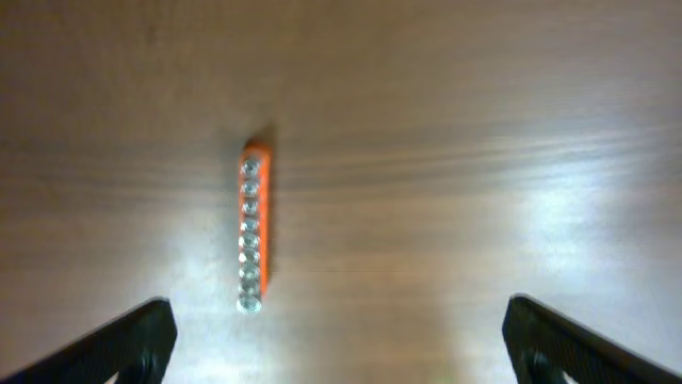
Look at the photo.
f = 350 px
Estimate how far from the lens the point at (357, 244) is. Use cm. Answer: The camera sees the point at (357, 244) at a depth of 24.2 centimetres.
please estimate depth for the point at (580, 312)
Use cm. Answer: The point at (580, 312) sits 27.7 centimetres from the camera.
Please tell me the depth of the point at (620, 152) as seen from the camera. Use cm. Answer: Measured from the camera, the point at (620, 152) is 20.9 centimetres away.
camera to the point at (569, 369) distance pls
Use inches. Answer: From the viewpoint of this photo, the point at (569, 369) is 2.7 inches away.
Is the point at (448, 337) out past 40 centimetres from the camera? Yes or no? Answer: no
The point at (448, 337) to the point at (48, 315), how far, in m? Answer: The point at (48, 315) lies at a distance from the point at (448, 337) of about 0.329 metres.
